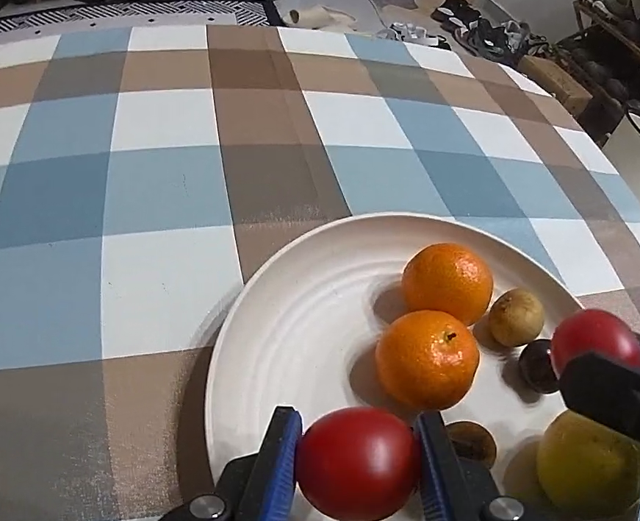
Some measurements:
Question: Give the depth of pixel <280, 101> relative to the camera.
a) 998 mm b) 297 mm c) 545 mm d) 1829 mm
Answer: b

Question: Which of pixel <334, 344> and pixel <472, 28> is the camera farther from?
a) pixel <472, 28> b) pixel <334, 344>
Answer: a

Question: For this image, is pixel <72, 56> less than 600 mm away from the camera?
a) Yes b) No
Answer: a

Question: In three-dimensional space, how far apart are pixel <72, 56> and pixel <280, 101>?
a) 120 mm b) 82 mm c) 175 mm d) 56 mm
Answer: c

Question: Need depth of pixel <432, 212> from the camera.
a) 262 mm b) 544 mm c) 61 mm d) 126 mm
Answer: a

